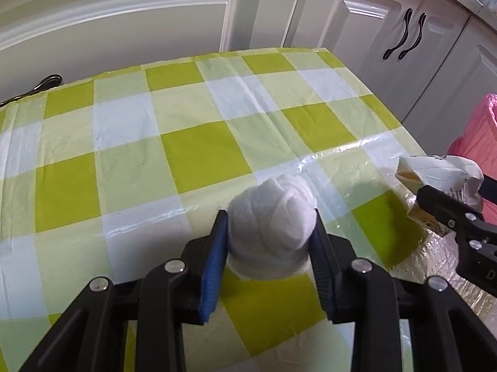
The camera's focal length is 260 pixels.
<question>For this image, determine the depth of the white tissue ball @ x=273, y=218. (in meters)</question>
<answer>Estimated at 0.104 meters.</answer>
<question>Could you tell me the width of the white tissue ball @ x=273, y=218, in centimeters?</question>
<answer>Best guess: 3.7 centimeters.</answer>
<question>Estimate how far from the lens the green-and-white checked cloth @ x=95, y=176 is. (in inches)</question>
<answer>It's roughly 6.2 inches from the lens.</answer>
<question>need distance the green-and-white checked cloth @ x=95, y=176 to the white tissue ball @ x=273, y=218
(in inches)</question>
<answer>approx 5.4 inches</answer>
